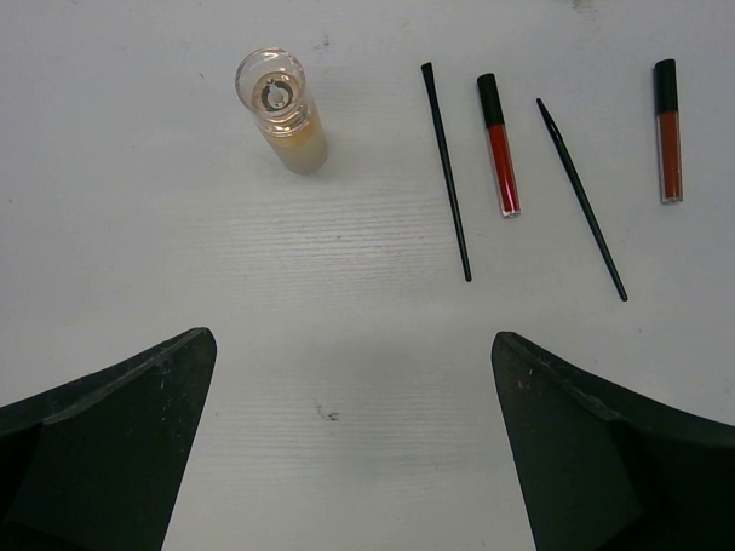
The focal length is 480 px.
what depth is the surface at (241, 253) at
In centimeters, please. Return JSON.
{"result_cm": 34}
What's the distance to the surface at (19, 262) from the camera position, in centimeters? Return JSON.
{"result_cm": 34}
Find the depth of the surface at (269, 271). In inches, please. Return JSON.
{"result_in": 14}
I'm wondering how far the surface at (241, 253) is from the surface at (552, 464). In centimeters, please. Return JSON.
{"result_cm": 28}
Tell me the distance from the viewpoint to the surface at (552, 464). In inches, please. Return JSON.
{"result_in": 4}
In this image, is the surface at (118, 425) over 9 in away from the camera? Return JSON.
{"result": false}
